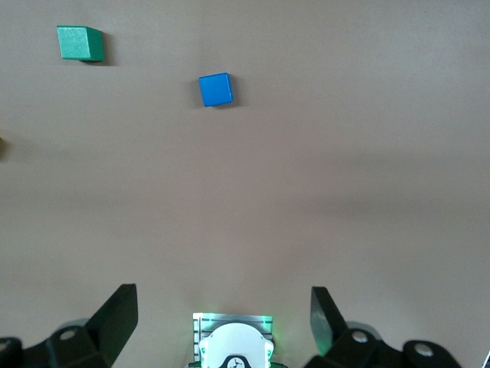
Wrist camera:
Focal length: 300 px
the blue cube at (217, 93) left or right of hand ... Left.
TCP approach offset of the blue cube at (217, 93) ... 37.0 cm.
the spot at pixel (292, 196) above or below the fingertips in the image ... Above.
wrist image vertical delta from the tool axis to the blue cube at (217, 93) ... Up 17.6 cm.
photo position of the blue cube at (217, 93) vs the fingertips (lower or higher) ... Higher.
